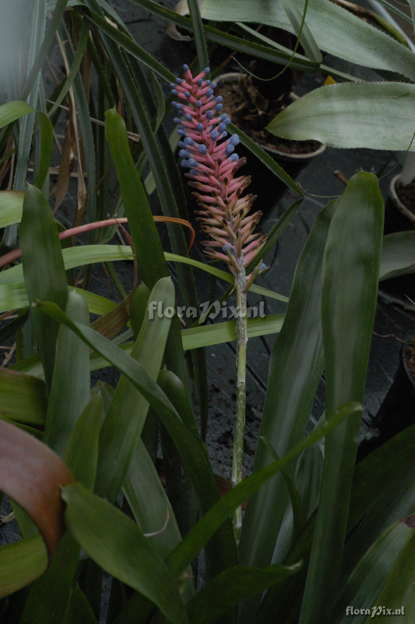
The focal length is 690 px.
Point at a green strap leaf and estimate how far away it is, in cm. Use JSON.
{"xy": [289, 395], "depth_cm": 66.3}
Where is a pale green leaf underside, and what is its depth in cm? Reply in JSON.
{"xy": [188, 339], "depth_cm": 77.0}
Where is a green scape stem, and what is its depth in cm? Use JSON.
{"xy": [239, 392], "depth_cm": 65.9}
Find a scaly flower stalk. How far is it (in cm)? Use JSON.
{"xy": [219, 215], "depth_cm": 66.8}
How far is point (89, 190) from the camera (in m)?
0.918
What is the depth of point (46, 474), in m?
0.464
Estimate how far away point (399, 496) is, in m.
0.649
